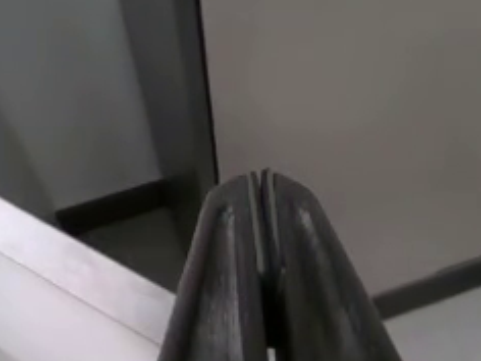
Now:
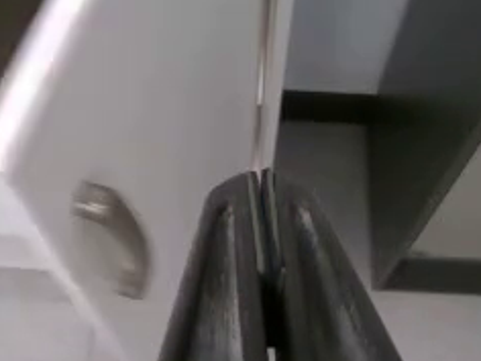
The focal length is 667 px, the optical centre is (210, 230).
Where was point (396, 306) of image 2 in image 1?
out of view
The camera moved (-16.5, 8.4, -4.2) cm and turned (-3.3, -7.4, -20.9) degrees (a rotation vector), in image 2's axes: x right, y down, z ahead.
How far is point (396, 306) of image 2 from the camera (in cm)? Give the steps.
In image 1: out of view, so can't triangulate
Estimated depth ≈ 103.0 cm
